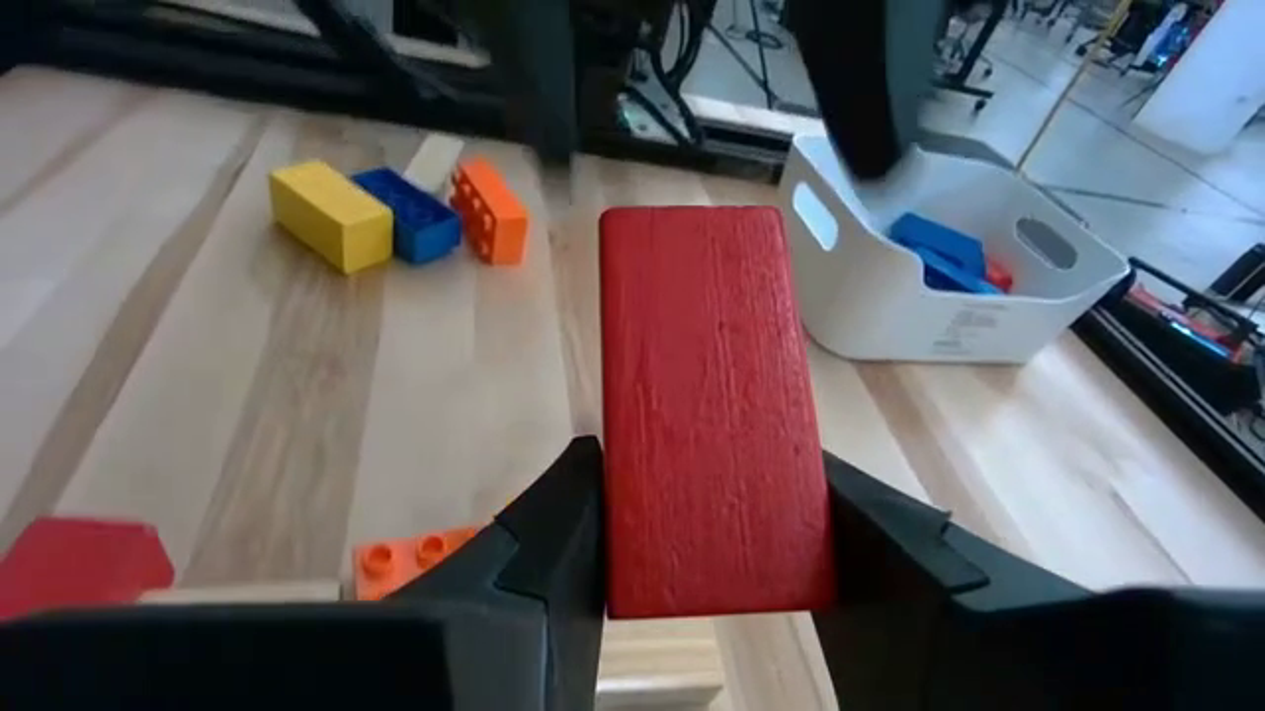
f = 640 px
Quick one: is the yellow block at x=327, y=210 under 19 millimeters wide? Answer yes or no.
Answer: No.
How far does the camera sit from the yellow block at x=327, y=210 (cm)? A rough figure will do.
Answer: 31 centimeters.
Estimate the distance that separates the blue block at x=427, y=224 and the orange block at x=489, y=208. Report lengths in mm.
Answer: 34 millimeters.
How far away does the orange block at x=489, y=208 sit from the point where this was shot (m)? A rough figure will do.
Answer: 0.35 meters.
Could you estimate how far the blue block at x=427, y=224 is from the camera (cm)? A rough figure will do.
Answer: 35 centimeters.
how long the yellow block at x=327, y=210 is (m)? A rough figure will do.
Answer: 0.07 meters.
